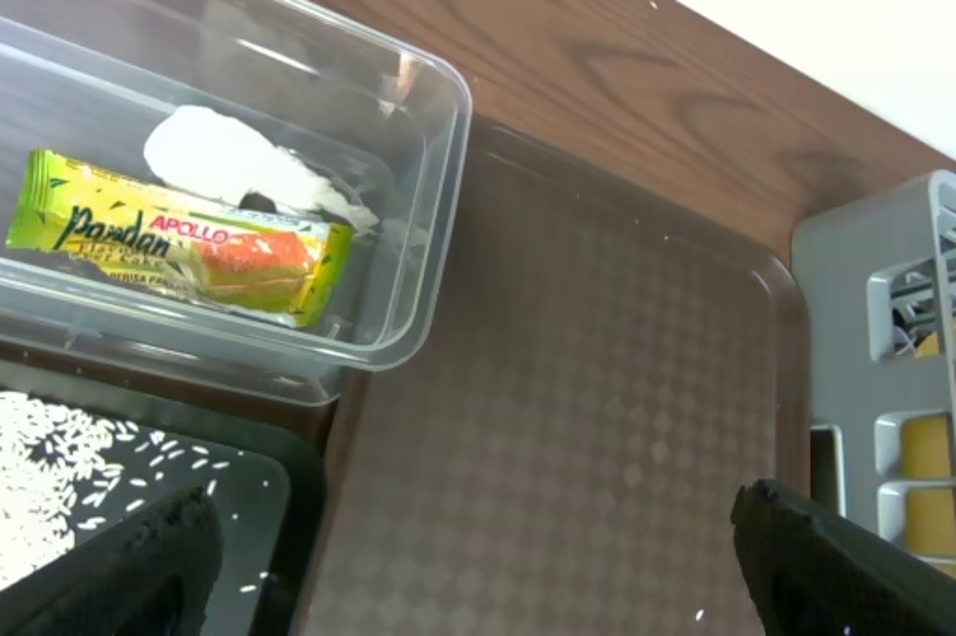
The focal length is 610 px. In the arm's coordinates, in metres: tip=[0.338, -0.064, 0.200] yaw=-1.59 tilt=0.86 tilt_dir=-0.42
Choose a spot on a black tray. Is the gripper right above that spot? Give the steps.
Black tray: at (275, 506)
Where the gripper would land: (286, 503)
Error right in the image: about -0.005 m
Error up in the image: about -0.002 m
Image right, in the arm's axes = (cos(yaw), sin(yaw)) = (cos(-1.59), sin(-1.59)) = (-0.019, -1.000)
Image up, in the arm's axes = (-sin(yaw), cos(yaw)) = (1.000, -0.019)
Move = error right * image right + error up * image up = -0.005 * (-0.019, -1.000) + (-0.002) * (1.000, -0.019) = (-0.002, 0.005) m
New position = tip + move = (0.338, -0.064) + (-0.002, 0.005) = (0.336, -0.059) m
Length of the move = sqrt((-0.002)^2 + 0.005^2) = 0.005 m
Lined up (within 0.02 m)? 0.005 < 0.02, so yes
